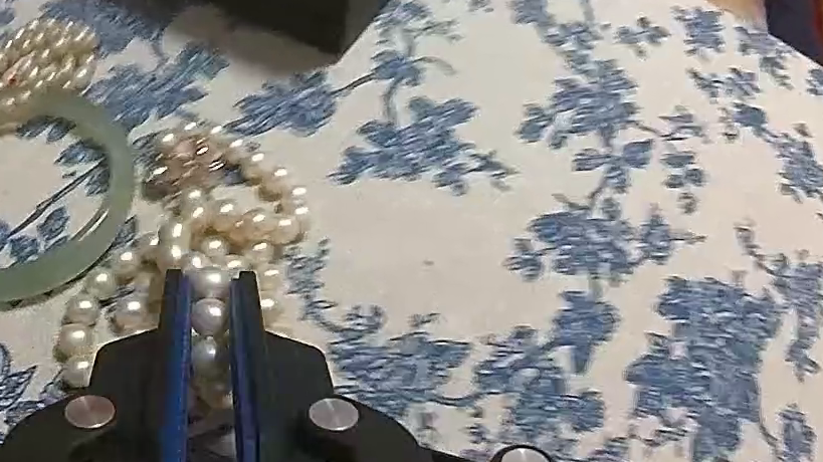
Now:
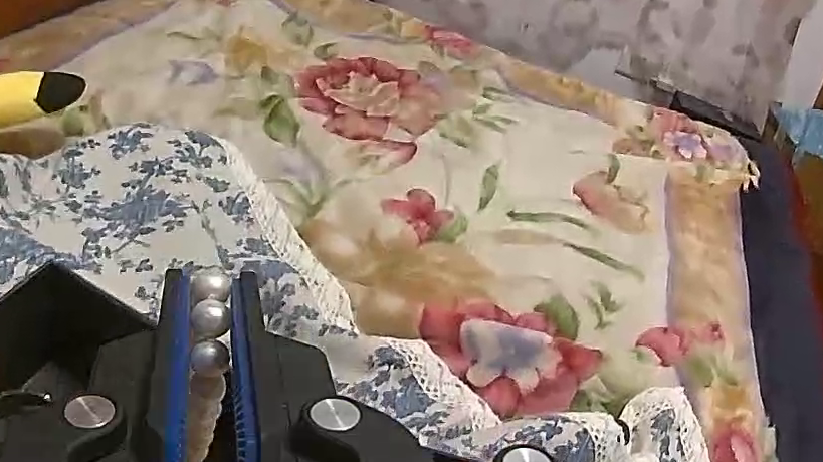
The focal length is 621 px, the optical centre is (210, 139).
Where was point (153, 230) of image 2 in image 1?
out of view
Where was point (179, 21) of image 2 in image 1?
out of view
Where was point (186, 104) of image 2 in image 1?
out of view
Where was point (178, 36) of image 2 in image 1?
out of view
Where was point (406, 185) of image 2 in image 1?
out of view
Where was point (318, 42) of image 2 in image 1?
out of view
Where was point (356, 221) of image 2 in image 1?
out of view
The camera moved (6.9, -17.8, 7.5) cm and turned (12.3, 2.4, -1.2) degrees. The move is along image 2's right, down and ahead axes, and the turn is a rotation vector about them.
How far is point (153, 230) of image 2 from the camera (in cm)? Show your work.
Match in image 1: out of view, so can't triangulate
Estimated depth ~ 65.8 cm
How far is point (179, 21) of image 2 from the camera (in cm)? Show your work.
Match in image 1: out of view, so can't triangulate
Estimated depth ~ 116.4 cm
